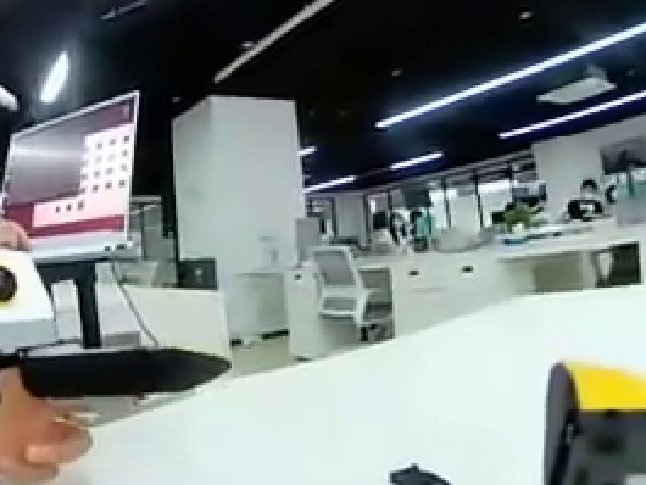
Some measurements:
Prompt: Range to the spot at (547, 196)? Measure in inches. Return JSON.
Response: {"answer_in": 199.9}

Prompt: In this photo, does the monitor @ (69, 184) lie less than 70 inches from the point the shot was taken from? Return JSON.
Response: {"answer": true}

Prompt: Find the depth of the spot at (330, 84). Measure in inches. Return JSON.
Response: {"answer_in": 203.9}

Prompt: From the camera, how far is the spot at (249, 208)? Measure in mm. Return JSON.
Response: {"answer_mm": 5097}

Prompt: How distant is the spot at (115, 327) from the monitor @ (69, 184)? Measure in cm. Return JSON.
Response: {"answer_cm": 123.4}

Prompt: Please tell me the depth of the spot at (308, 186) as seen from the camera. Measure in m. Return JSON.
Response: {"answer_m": 5.758}

